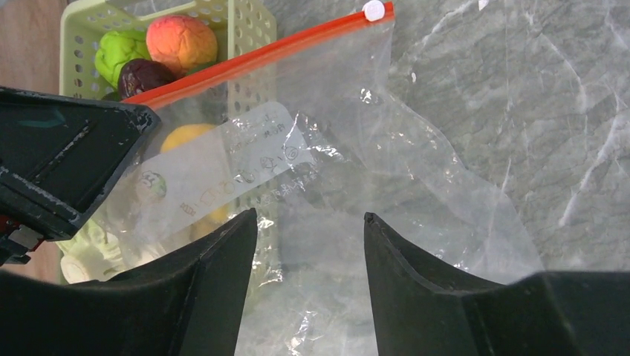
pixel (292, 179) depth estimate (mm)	308
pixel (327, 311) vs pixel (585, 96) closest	pixel (585, 96)
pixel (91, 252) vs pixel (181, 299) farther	pixel (91, 252)
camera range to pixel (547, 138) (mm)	233
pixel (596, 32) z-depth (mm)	224
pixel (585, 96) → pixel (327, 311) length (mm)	264
